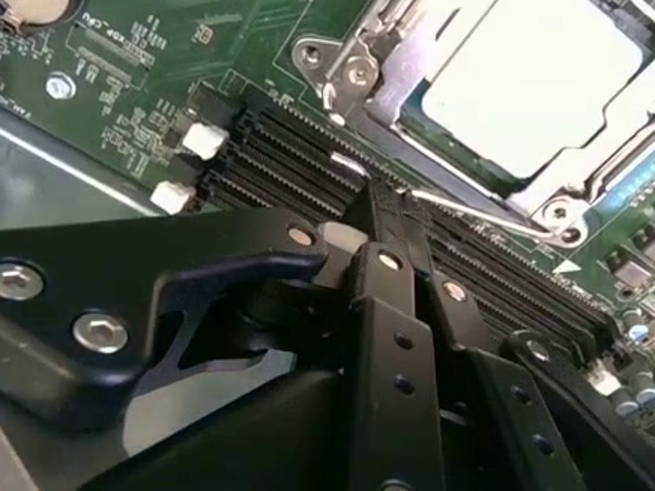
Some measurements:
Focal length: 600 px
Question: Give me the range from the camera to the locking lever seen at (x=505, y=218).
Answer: About 176 mm.

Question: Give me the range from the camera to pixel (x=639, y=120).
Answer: About 151 mm.

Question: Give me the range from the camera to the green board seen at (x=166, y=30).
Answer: About 154 mm.

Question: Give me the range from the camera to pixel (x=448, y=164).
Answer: About 165 mm.

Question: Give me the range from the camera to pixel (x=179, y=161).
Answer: About 156 mm.

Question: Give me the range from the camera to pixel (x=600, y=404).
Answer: About 107 mm.

